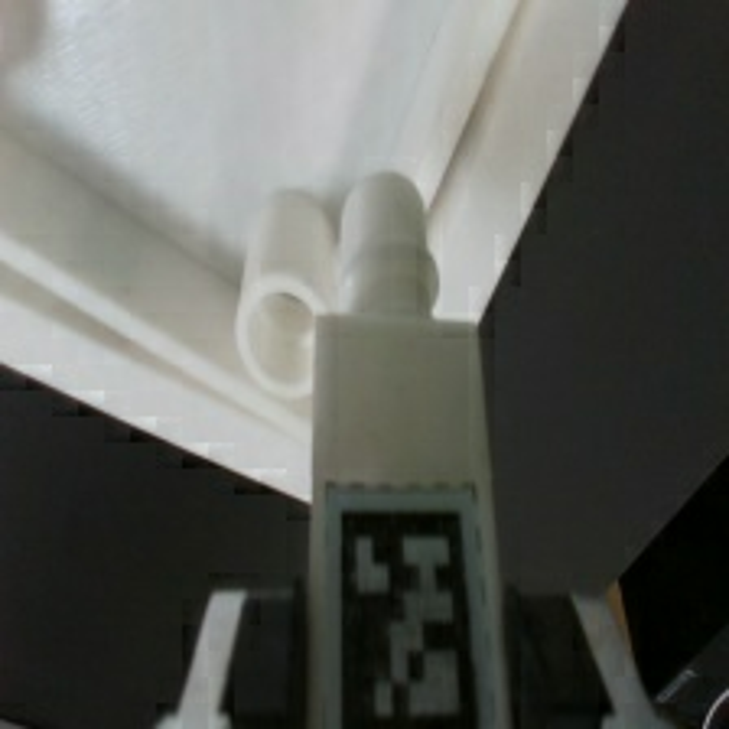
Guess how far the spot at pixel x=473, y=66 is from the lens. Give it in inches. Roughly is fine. 5 inches
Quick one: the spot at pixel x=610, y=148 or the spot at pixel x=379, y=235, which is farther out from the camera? The spot at pixel x=610, y=148
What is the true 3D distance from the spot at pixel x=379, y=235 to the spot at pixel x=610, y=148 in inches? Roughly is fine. 5 inches
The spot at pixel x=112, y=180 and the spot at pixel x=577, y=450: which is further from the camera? The spot at pixel x=577, y=450
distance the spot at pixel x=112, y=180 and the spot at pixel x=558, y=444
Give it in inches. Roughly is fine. 8 inches
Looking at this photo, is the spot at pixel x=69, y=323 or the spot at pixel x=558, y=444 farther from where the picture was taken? The spot at pixel x=558, y=444
